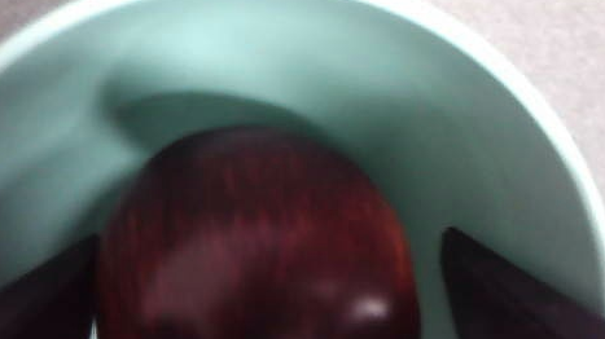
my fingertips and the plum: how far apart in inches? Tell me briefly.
It's 1.4 inches.
